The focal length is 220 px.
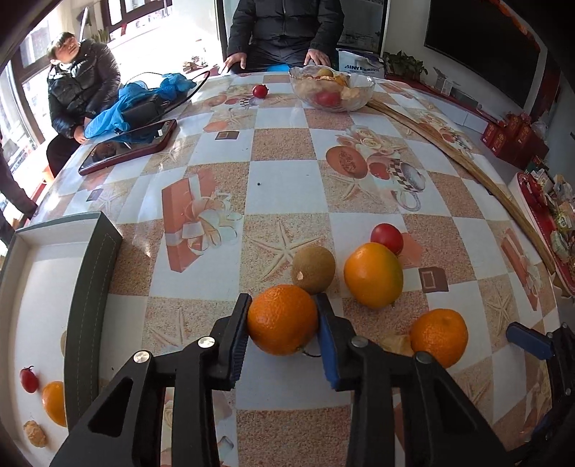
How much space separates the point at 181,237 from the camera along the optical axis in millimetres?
151

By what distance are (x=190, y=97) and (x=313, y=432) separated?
41.8 centimetres

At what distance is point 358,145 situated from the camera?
0.214 m

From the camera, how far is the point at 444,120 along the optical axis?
0.916ft

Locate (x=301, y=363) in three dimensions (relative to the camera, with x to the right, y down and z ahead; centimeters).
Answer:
(1.1, 6.5, 10.9)

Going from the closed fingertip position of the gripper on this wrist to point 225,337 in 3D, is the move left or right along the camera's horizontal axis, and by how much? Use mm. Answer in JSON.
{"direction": "left", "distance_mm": 22}

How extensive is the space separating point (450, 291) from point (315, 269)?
110 millimetres

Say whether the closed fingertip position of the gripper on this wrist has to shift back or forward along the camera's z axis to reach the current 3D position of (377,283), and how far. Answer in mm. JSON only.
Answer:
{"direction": "back", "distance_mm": 23}

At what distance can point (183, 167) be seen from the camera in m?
0.194

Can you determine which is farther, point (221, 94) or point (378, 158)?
point (221, 94)

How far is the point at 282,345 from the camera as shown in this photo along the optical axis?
9.1 centimetres

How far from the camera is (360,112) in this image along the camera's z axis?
264 mm

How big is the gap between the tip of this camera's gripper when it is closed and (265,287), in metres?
0.014

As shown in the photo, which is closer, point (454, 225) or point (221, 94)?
point (454, 225)

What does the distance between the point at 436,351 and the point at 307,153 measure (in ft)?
0.642

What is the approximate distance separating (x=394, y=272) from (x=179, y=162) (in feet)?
0.702

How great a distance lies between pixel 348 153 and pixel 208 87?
13.00 inches

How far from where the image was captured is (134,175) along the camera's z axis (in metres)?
0.196

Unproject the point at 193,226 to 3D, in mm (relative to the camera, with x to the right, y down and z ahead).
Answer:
(-67, -14, 156)

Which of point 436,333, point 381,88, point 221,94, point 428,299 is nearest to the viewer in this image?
point 436,333

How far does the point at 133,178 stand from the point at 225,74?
3.035ft

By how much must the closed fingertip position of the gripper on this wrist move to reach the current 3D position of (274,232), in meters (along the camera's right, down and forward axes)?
(-0.005, -0.043, 0.023)

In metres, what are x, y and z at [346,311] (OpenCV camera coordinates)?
(0.038, 0.040, 0.124)

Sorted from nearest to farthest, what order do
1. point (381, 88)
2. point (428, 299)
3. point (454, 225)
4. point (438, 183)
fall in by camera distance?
point (428, 299), point (454, 225), point (438, 183), point (381, 88)

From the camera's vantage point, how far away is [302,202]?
0.168m

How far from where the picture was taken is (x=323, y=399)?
0.097 meters

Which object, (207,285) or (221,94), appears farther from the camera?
(221,94)
